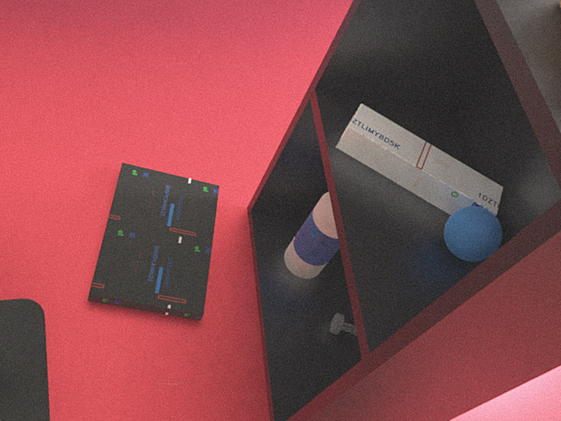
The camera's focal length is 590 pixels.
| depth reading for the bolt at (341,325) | 80.9 cm |
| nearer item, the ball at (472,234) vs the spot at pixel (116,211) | the ball at (472,234) |
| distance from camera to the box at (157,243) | 81.0 cm |
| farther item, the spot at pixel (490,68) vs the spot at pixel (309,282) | the spot at pixel (309,282) |
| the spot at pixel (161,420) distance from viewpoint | 70.4 cm |
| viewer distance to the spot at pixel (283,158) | 80.2 cm |
